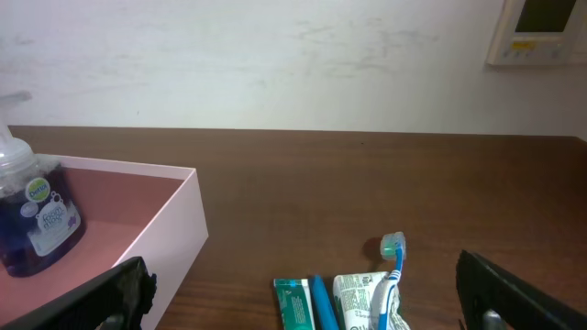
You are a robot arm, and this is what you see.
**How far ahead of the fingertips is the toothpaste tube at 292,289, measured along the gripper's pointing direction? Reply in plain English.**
In the gripper's forward direction, the gap from the tips to the toothpaste tube at 292,289 measures 131 millimeters.

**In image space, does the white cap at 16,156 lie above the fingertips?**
Yes.

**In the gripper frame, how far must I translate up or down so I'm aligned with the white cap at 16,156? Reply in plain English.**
The up/down move of the end effector in its own frame that lines it up with the white cap at 16,156 is 33 millimeters down.

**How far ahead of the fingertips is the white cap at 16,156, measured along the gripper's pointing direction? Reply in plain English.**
In the gripper's forward direction, the gap from the tips to the white cap at 16,156 measures 172 millimeters.

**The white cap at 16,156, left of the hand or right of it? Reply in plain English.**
To center on the white cap at 16,156, the arm must translate left.

